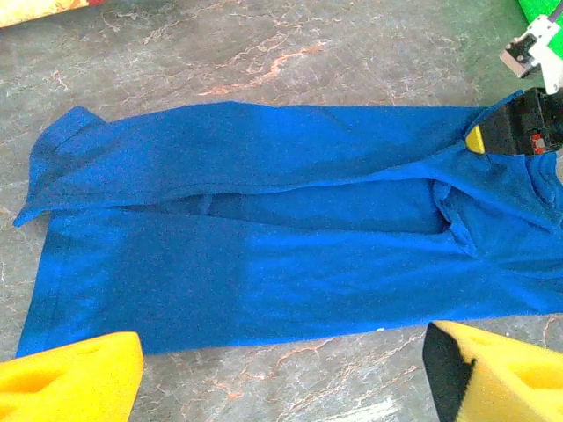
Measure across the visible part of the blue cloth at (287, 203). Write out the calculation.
Actual size ≈ 24.2 cm
Opposite edges: (283, 107), (293, 340)
Size in the image = √((293 - 283)² + (340 - 107)²) = 233 px
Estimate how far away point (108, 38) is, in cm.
36.1
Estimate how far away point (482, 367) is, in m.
0.07
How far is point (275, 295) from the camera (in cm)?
32.7
